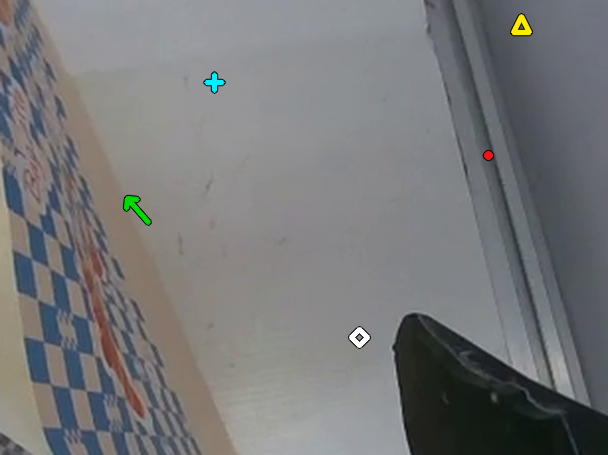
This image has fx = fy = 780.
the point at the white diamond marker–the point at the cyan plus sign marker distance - 19.7 centimetres
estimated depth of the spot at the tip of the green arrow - 49.3 centimetres
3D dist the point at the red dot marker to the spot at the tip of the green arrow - 24.1 centimetres
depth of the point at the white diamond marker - 47.4 centimetres
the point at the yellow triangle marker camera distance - 53.1 centimetres
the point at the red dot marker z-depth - 53.6 centimetres
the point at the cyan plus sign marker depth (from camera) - 52.6 centimetres
